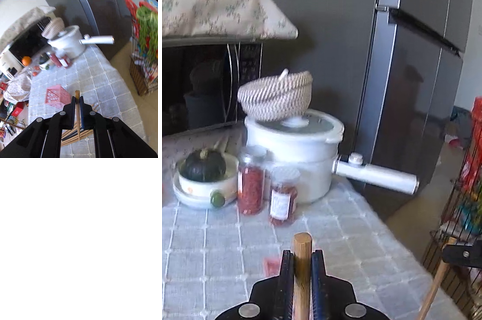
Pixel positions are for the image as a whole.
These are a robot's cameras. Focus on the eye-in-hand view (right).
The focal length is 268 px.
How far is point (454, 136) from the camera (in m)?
2.43
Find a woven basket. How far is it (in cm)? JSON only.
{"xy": [276, 95], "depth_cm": 54.4}
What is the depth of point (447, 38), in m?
0.84
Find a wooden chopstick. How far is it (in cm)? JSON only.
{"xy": [301, 317], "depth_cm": 13.2}
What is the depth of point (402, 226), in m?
1.16
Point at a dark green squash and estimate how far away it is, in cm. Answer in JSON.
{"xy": [206, 166], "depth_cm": 58.0}
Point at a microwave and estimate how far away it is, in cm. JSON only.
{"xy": [179, 84], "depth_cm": 58.6}
